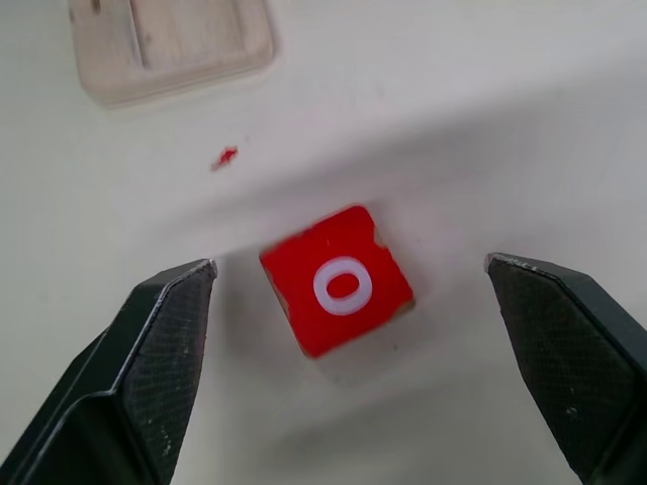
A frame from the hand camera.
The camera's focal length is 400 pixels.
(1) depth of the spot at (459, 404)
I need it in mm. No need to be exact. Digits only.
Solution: 92
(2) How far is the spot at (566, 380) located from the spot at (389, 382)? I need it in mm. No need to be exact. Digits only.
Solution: 39
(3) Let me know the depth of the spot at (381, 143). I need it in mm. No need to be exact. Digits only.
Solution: 117
